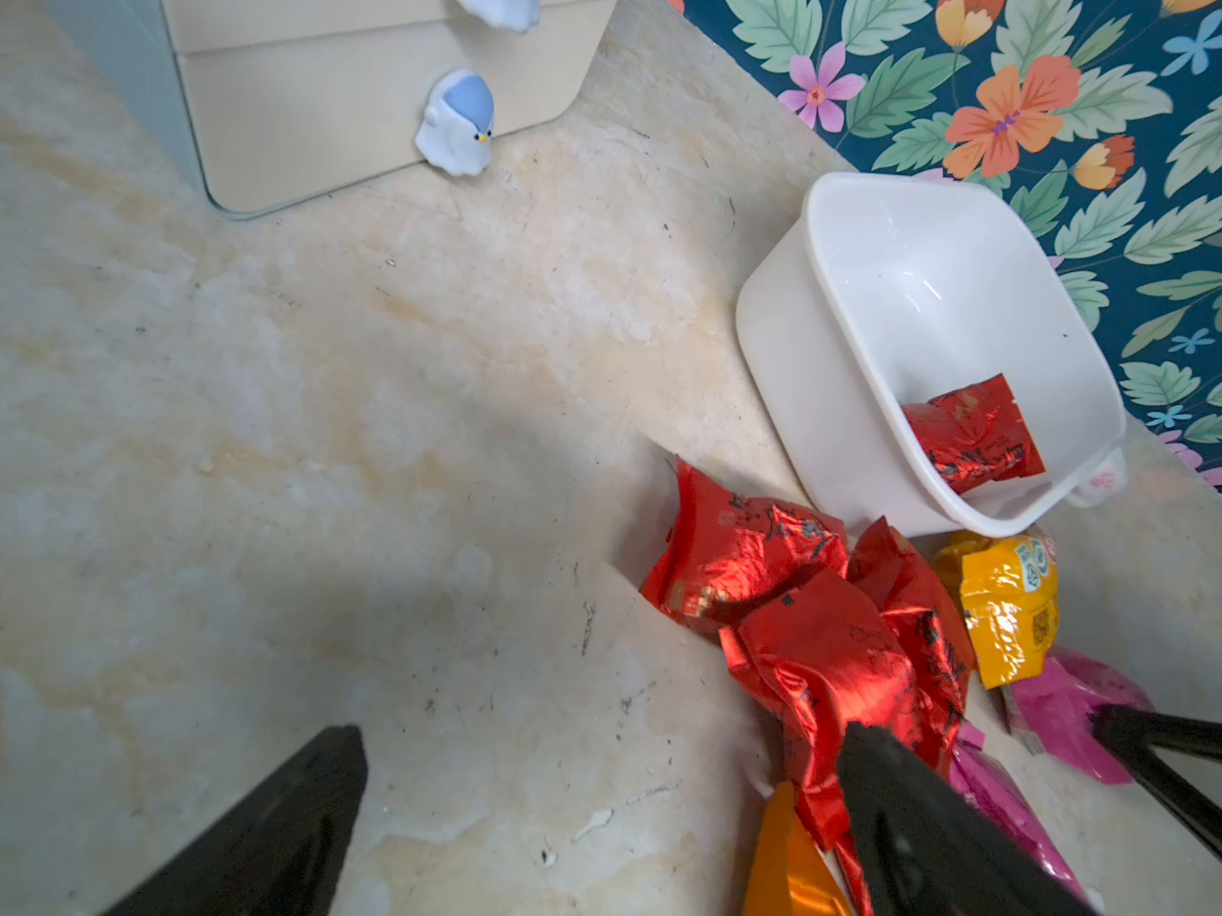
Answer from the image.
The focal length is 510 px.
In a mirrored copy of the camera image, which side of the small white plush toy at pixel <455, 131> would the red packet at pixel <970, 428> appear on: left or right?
Left

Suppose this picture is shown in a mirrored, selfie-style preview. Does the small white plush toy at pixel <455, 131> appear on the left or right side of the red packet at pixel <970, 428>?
Right

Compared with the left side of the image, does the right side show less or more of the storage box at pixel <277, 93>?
Less

